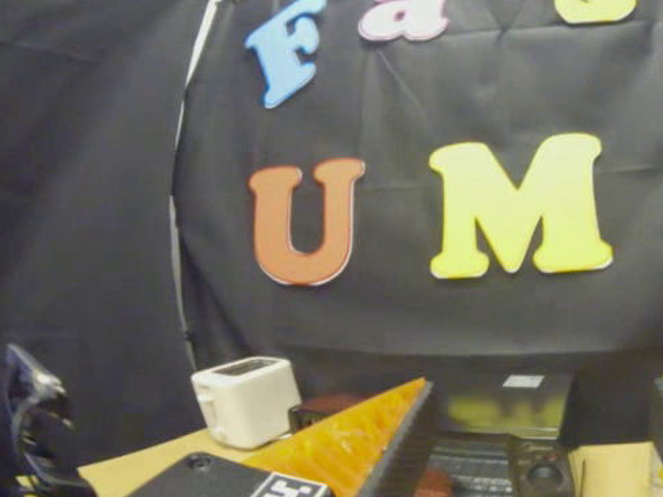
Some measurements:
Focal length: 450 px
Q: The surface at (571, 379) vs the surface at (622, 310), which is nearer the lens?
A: surface at (571, 379)
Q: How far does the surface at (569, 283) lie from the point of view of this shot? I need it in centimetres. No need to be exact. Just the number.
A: 71
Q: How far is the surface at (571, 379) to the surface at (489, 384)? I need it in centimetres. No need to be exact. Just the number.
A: 12
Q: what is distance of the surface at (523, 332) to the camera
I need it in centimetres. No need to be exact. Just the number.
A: 75
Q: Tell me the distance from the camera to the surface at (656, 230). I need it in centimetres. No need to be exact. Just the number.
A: 62
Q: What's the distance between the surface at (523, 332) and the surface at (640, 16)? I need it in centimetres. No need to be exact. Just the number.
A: 81
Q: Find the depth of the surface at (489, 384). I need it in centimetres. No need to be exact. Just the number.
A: 57
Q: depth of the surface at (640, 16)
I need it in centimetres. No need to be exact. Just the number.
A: 63
